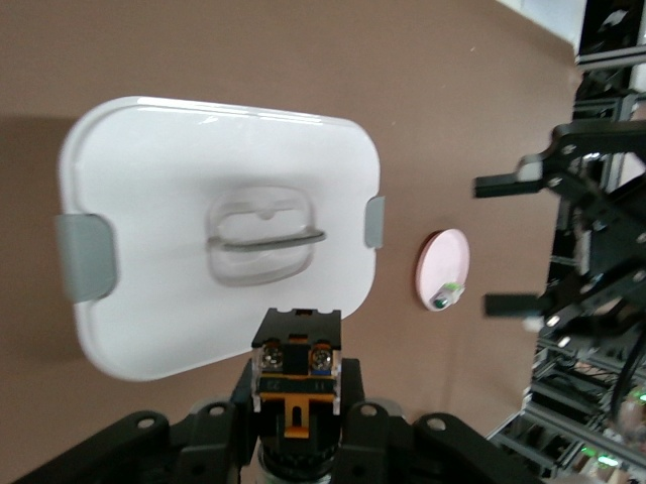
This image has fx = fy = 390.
Q: I need to know which of the surface at (210, 126) and the switch at pixel (296, 356) is farther from the camera.
A: the surface at (210, 126)
Q: Depth reading at the box at pixel (163, 202)? A rough figure will do. Say it as you would aloud.
A: thirty-one centimetres
Q: What is the distance between the camera and the surface at (453, 183)? A rough figure will do. Say it as you would aloud.
A: eighty-six centimetres
